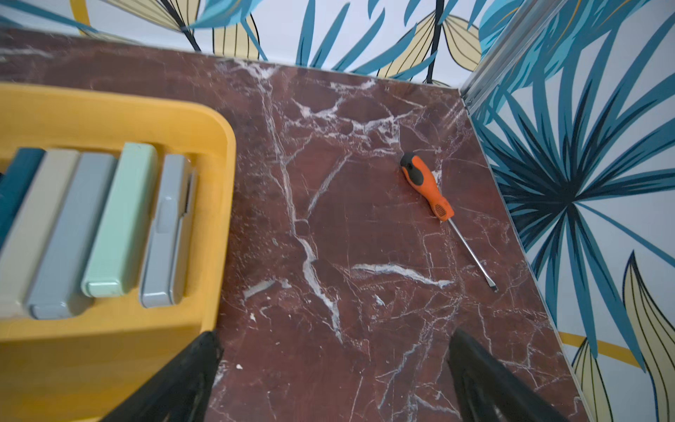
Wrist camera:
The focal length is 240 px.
With respect to the fingers, the orange-handled screwdriver is located on the right.
The depth of the orange-handled screwdriver is 32.6 centimetres.
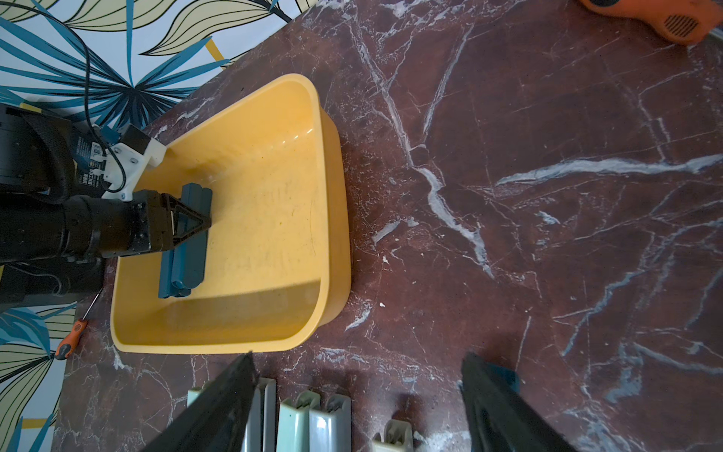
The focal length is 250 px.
With respect to the fingers, the yellow storage box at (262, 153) is located on the left.
The depth of the yellow storage box is 35.9 centimetres.
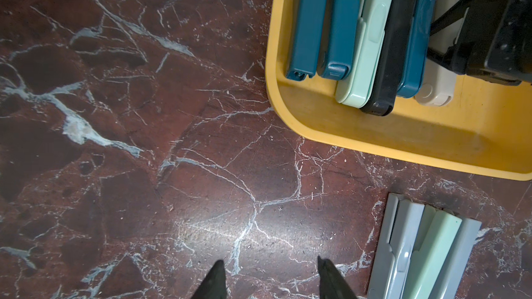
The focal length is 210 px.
With respect to the fingers, the yellow tray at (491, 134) is located on the right.
The depth of the yellow tray is 29.3 centimetres.
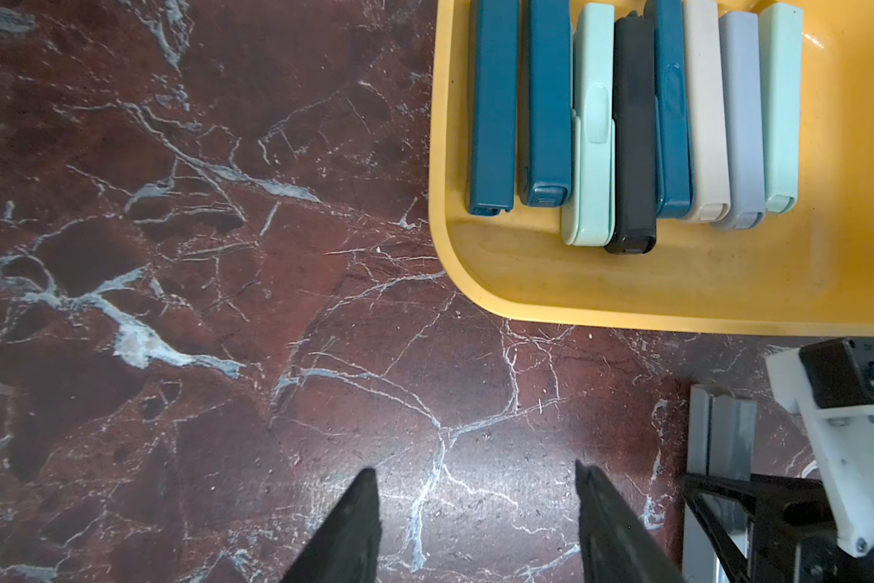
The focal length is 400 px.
With respect to the fingers, the yellow tray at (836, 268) is located on the right.
The depth of the yellow tray is 32.6 centimetres.
